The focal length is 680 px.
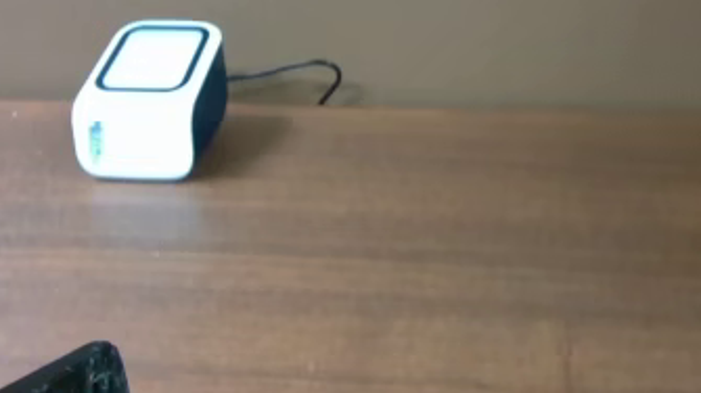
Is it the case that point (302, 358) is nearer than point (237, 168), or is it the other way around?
point (302, 358)

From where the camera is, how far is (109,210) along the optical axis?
50.1 cm

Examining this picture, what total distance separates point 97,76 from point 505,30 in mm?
335

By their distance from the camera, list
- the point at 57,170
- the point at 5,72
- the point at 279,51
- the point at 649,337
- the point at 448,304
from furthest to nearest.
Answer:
the point at 5,72 > the point at 279,51 > the point at 57,170 > the point at 448,304 > the point at 649,337

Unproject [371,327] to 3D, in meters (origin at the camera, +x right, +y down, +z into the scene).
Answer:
(0.013, 0.070, 0.379)

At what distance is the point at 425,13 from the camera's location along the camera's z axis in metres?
0.592

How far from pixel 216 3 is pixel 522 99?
0.292 m

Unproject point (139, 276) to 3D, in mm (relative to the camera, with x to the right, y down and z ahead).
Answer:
(-122, 46, 432)

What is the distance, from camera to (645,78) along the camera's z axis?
0.587 metres

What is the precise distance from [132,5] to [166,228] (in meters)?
0.261

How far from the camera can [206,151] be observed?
1.876ft

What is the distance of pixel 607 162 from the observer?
1.701 feet

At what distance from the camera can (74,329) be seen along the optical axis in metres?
0.398

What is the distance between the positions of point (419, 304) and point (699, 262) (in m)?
0.180

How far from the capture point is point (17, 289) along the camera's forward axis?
432 mm

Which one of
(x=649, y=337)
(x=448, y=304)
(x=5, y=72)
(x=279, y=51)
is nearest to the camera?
(x=649, y=337)

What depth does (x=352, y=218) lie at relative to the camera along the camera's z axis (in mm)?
473

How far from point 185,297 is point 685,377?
0.902ft

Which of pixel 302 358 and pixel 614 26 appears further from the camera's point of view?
pixel 614 26

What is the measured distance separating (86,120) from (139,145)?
4.0 centimetres

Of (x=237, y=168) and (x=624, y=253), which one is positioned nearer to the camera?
(x=624, y=253)

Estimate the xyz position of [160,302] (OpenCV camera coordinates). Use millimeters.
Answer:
(-105, 58, 411)

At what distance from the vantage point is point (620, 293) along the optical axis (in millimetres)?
386
